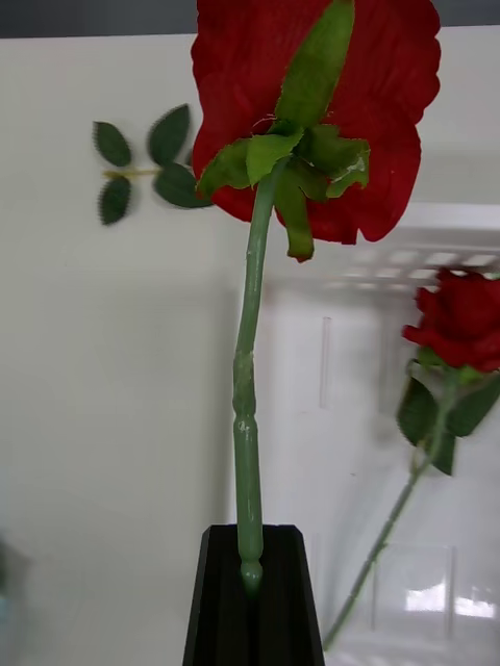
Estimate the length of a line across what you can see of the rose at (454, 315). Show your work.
Actual size ≈ 6.1 cm
Edges: (450, 366), (458, 274)
Size in pixels = √((458 - 450)² + (366 - 274)²) = 92 px
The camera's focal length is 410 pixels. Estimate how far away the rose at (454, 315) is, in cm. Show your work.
Distance = focal length · actual size / size in pixels = 410 · 6.1 / 92 = 27.2 cm
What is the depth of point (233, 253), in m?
0.35
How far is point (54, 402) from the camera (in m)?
0.37
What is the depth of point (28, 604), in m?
0.36
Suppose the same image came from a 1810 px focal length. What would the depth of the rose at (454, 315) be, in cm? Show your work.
Distance = focal length · actual size / size in pixels = 1810 · 6.1 / 92 = 120.0 cm
